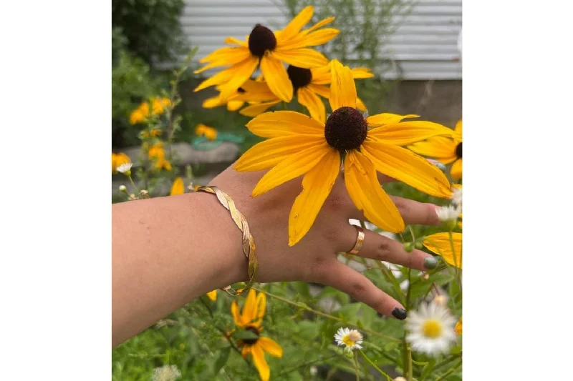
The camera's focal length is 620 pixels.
gripper aperture needed for the yellow flower located at <327, 150>?
[a] 4 centimeters
[b] 11 centimeters
[c] 7 centimeters
[d] 17 centimeters

[b] 11 centimeters

The gold bracelet located at <246, 236> — how long is it?
[a] 6 centimeters
[b] 2 centimeters
[c] 3 centimeters
[d] 11 centimeters

[a] 6 centimeters

Can you tell how far the gold bracelet located at <246, 236> is from the camera?
[a] 36 centimeters
[b] 81 centimeters
[c] 54 centimeters
[d] 122 centimeters

[a] 36 centimeters

In three-dimensional space, how far apart are the yellow flower located at <327, 150> and the gold bracelet located at <246, 236>?
[a] 7 centimeters
[b] 2 centimeters
[c] 5 centimeters
[d] 3 centimeters

[a] 7 centimeters

